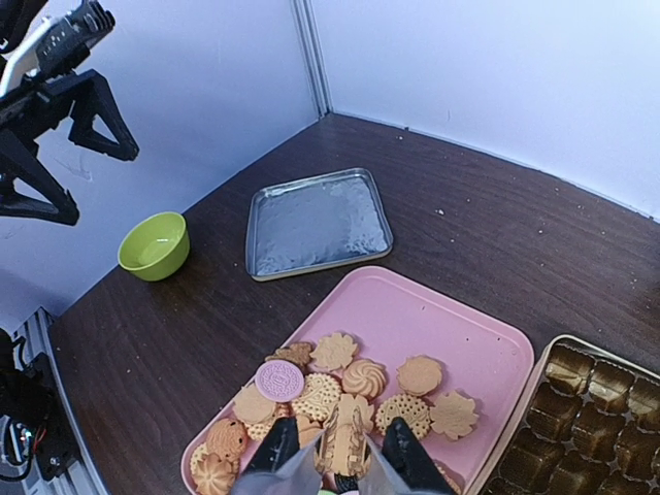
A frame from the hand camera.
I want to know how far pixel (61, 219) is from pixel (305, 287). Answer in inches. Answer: They're about 10.9 inches apart.
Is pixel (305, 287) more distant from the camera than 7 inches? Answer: Yep.
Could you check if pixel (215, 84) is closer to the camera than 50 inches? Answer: Yep.
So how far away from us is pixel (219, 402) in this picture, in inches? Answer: It's roughly 12.5 inches from the lens.
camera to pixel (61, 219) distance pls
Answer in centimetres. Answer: I'd say 18.1 centimetres.
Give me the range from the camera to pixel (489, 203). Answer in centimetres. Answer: Somewhere near 45.2 centimetres.
